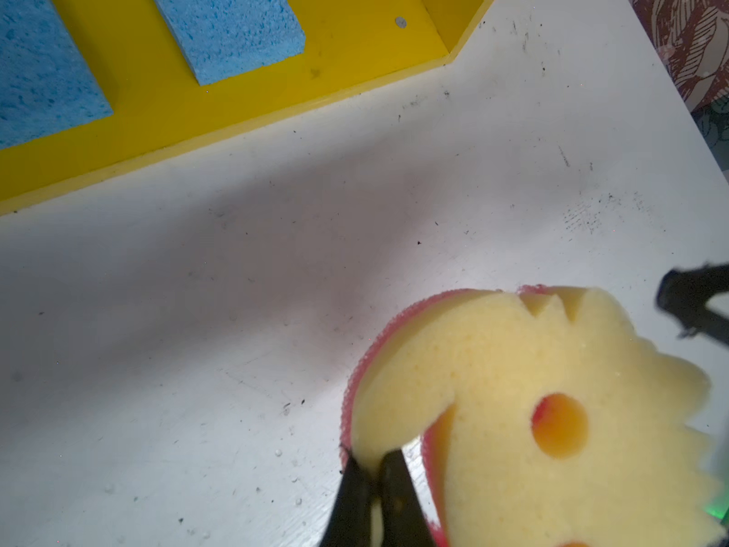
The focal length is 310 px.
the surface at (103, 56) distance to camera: 18 centimetres
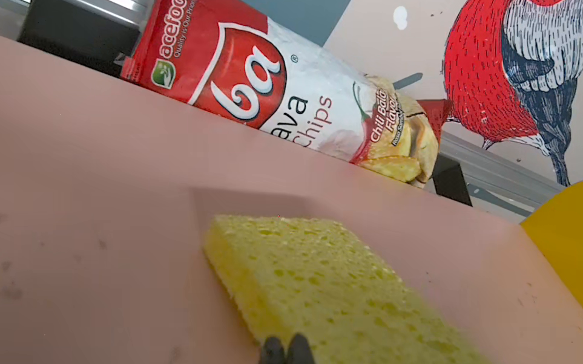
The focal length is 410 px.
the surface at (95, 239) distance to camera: 15 centimetres
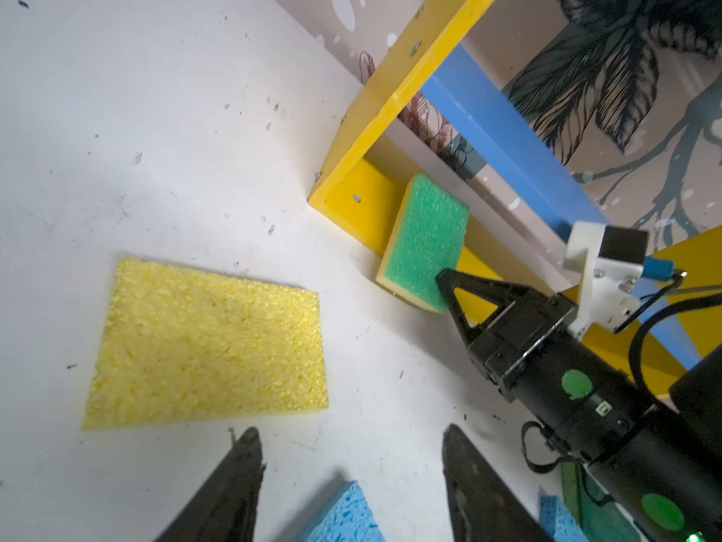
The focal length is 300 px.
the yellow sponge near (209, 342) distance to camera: 17 centimetres
